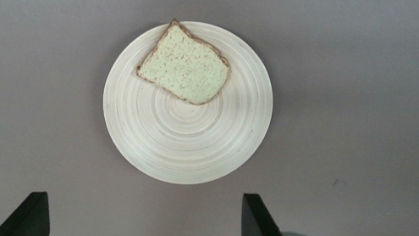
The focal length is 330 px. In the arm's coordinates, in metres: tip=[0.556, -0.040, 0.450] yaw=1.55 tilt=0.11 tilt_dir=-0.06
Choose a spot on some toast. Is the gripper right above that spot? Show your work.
Toast: pixel (184, 64)
Where the gripper would land: (161, 77)
Gap right in the image ≈ 0.042 m
Gap up in the image ≈ 0.023 m
Image right, in the arm's axes = (cos(yaw), sin(yaw)) = (cos(1.55), sin(1.55)) = (0.021, 1.000)
Image up, in the arm's axes = (-sin(yaw), cos(yaw)) = (-1.000, 0.021)
Move = gap right * image right + gap up * image up = 0.042 * (0.021, 1.000) + 0.023 * (-1.000, 0.021) = (-0.022, 0.042) m
Goal = tip + move = (0.556, -0.040) + (-0.022, 0.042) = (0.534, 0.002) m
Length of the move = sqrt((-0.022)^2 + 0.042^2) = 0.047 m
Lined up (within 0.02 m)? 0.047 >= 0.02, so no
